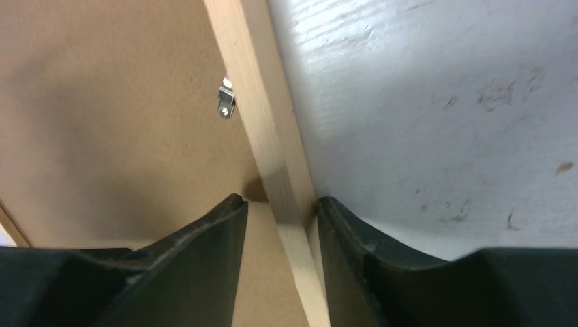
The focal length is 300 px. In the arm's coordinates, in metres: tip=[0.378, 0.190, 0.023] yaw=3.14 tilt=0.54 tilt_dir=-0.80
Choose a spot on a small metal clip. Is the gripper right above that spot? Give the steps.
Small metal clip: at (225, 99)
Spot straight below the gripper: (280, 199)
Offset right in the image ≈ -0.026 m
Offset up in the image ≈ 0.049 m
Image right, in the arm's axes = (cos(yaw), sin(yaw)) = (cos(3.14), sin(3.14)) = (-1.000, 0.002)
Image up, in the arm's axes = (-sin(yaw), cos(yaw)) = (-0.002, -1.000)
Move = offset right × image right + offset up × image up = -0.026 × (-1.000, 0.002) + 0.049 × (-0.002, -1.000) = (0.026, -0.049) m
New position = tip + move = (0.378, 0.190) + (0.026, -0.049) = (0.404, 0.141) m
Length of the move = √(0.026² + (-0.049)²) = 0.055 m
Lined up (within 0.02 m)? 0.055 ≥ 0.02, so no
